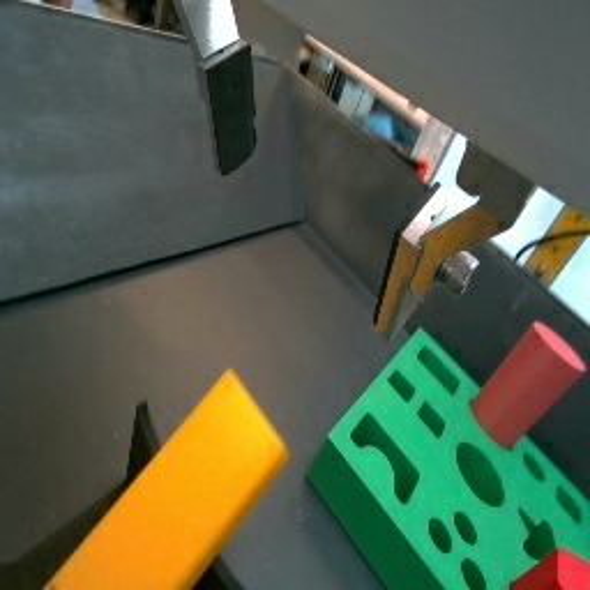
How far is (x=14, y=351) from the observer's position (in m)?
0.296

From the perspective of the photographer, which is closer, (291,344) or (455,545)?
(455,545)

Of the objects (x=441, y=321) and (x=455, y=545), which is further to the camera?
(x=441, y=321)

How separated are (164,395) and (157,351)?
0.131ft

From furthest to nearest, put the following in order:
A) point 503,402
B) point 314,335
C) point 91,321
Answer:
point 314,335, point 503,402, point 91,321

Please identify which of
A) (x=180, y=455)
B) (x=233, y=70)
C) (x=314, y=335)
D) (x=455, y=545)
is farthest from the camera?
(x=314, y=335)

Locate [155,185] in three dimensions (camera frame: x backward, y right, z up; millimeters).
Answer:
(-426, -158, 98)

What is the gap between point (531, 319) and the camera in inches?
18.54

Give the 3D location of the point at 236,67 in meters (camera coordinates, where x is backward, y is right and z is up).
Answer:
(-0.142, -0.021, 0.068)

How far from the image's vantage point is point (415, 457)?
0.332m

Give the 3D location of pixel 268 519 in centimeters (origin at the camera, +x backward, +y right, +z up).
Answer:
(-29.7, -1.6, -14.0)

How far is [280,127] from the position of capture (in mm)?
606

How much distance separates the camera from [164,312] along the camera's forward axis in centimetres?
38.6

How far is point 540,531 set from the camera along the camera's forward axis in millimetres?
353

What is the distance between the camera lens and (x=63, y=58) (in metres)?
0.364

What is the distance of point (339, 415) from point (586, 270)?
640 millimetres

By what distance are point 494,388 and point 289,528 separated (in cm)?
25.0

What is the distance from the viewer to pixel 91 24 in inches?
15.25

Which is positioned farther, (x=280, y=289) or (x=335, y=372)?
(x=280, y=289)

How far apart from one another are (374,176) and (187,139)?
285mm

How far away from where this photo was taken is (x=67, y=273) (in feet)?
1.148

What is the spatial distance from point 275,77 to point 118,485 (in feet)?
1.708

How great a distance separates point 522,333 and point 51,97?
1.936 ft
